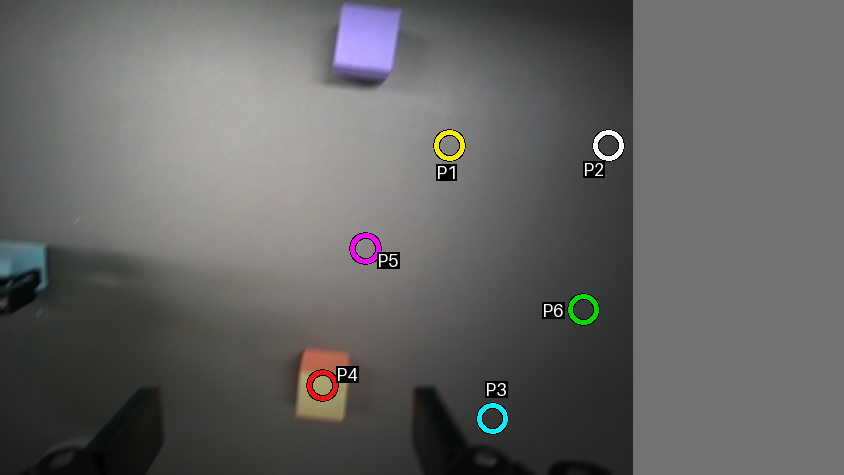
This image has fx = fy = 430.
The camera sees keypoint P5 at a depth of 21.5 inches.
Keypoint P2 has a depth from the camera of 20.0 inches.
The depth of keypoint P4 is 20.7 inches.
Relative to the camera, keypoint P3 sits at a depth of 22.6 inches.
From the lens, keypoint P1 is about 20.4 inches away.
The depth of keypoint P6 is 21.4 inches.
